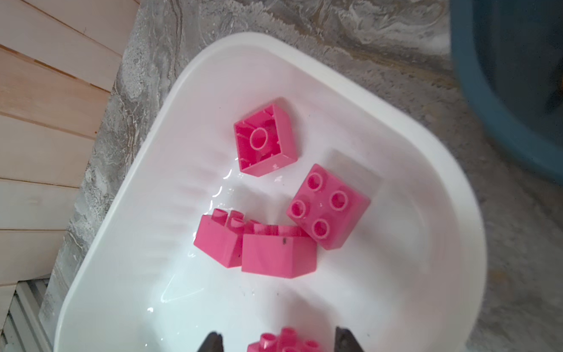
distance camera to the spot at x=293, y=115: 7.2 in.
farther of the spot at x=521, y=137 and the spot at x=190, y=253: The spot at x=190, y=253.
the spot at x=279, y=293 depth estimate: 6.9 in.
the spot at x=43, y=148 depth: 14.1 in.
